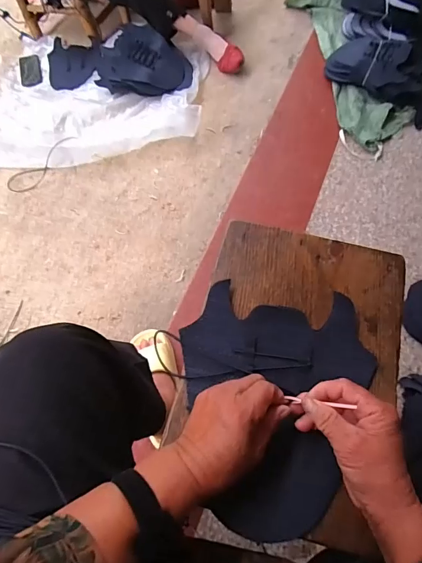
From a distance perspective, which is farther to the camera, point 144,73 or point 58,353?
point 144,73

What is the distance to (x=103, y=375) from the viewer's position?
43.8 centimetres

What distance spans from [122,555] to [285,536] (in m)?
0.16

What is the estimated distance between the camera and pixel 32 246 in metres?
1.06

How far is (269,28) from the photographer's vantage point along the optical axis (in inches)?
55.66

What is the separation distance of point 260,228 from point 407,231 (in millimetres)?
665

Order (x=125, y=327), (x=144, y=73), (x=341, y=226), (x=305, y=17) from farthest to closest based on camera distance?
(x=305, y=17) → (x=144, y=73) → (x=341, y=226) → (x=125, y=327)

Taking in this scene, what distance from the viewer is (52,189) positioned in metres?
1.15

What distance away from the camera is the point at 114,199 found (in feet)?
3.66

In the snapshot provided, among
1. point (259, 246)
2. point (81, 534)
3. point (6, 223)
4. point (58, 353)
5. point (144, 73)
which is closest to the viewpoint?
point (81, 534)

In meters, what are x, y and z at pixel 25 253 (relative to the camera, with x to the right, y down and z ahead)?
(-0.511, -0.077, 1.058)

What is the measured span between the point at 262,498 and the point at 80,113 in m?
1.25

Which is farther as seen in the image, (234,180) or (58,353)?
(234,180)

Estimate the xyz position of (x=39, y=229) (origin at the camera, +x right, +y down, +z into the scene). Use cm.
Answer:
(-48.7, -14.9, 109.4)

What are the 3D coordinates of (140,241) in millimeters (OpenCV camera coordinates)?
(-188, -107, 1032)

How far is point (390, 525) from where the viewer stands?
0.30 metres

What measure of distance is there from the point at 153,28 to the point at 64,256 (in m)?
0.85

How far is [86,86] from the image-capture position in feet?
4.38

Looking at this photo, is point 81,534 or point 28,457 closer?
point 81,534

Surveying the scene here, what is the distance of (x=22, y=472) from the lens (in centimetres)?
35.3

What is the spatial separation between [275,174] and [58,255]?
2.070ft

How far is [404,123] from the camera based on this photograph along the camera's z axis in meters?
1.14

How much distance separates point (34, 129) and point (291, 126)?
78.9 centimetres
